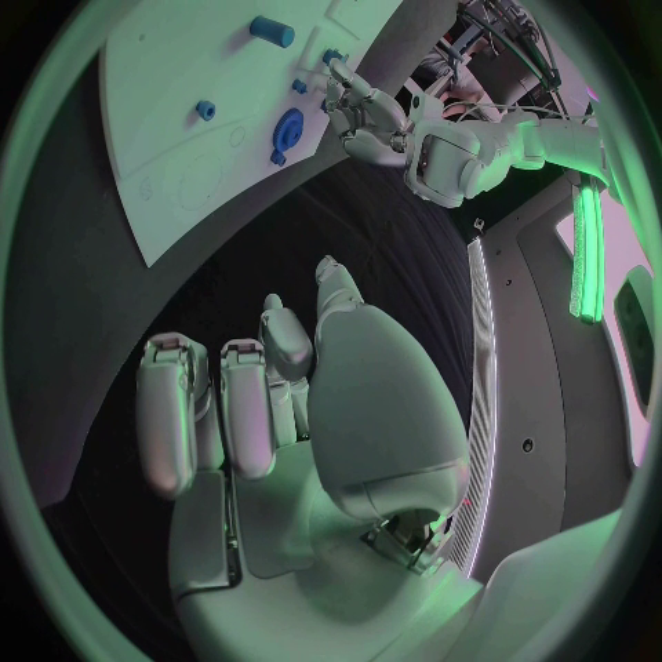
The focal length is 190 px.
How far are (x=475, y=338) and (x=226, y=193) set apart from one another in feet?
7.006

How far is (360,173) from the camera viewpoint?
3.700 feet

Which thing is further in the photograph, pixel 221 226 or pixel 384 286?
pixel 384 286

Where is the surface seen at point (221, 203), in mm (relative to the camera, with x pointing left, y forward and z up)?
(149, 218, 147)

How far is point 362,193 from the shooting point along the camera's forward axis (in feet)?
3.410

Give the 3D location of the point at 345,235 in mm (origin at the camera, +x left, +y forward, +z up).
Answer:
(-92, 821, 358)

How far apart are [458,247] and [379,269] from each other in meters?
2.193

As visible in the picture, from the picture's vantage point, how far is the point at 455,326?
1.333 meters

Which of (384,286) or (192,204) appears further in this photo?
(384,286)

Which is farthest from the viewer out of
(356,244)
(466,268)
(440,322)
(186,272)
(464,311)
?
(466,268)

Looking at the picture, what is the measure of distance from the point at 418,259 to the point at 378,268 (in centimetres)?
54.1

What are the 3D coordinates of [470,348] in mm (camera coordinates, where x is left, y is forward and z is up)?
(-1374, 1448, -129)

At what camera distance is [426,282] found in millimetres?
1215

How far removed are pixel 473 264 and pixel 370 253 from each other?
2456mm

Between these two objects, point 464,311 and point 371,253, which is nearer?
point 371,253

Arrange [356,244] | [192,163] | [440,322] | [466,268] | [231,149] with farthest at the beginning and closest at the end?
1. [466,268]
2. [440,322]
3. [356,244]
4. [231,149]
5. [192,163]

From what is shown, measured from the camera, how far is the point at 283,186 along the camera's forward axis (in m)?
0.378

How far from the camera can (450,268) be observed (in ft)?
5.329

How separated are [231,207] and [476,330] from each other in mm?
2215

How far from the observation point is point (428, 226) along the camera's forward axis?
159.0 cm

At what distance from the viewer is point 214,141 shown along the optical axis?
13.5 cm

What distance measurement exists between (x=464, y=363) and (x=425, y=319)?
2.018 feet

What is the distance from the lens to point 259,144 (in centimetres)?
19.9
